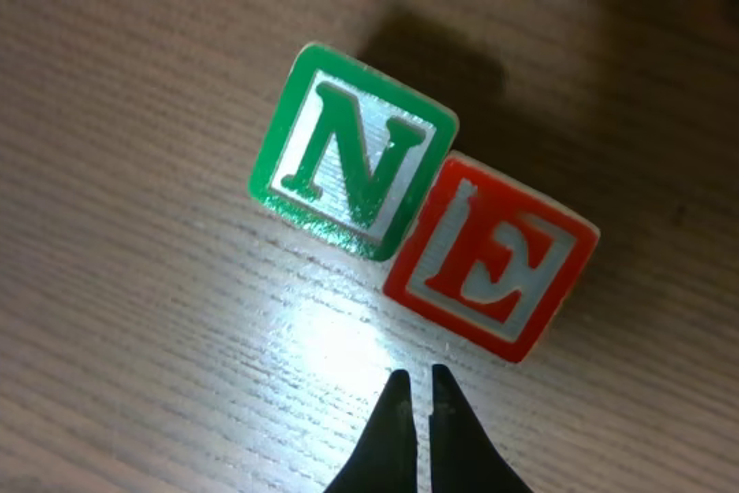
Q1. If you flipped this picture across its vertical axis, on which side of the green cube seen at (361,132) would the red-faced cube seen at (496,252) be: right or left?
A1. left

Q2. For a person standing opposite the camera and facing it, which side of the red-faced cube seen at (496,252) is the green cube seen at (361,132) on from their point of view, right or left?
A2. right

